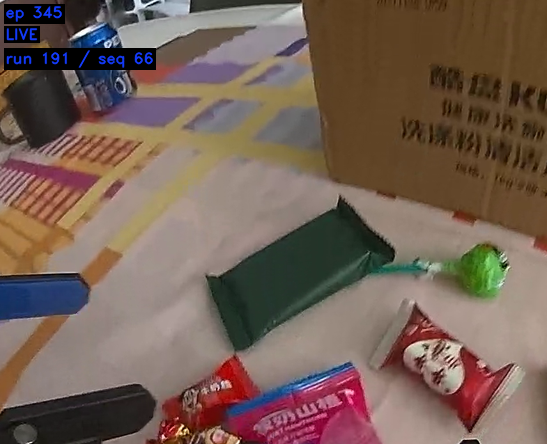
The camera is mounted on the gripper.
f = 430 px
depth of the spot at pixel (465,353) 15.0cm.
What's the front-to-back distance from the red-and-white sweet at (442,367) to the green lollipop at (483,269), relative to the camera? 2.9cm.
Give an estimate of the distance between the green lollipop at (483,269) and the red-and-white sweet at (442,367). 5.5cm.
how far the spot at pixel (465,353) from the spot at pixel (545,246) 9.9cm.
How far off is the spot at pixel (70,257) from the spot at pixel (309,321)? 19.5cm.
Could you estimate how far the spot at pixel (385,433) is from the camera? 15.1cm.
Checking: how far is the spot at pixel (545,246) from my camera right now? 20.2cm.
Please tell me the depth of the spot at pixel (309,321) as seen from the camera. 20.1cm.
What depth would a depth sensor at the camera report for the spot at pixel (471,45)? 16.2cm.
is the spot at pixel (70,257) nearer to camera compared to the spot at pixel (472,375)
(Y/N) N.
